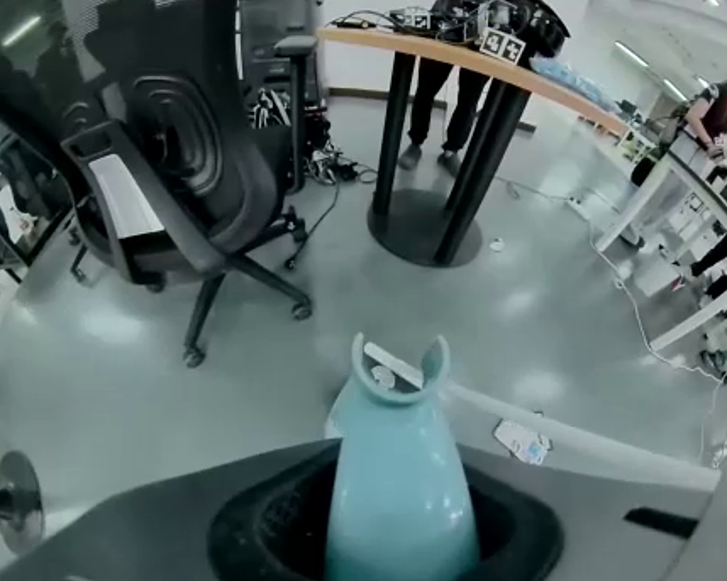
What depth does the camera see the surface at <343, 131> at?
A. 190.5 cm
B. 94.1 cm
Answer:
A
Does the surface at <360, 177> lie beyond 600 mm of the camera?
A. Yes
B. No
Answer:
A
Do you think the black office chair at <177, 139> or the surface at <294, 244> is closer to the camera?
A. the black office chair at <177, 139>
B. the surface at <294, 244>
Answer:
A
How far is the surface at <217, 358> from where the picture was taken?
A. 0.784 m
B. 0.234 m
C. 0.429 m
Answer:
A
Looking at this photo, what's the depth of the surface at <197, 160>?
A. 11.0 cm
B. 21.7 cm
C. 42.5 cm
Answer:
C
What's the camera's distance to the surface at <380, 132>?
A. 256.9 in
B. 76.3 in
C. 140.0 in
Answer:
B
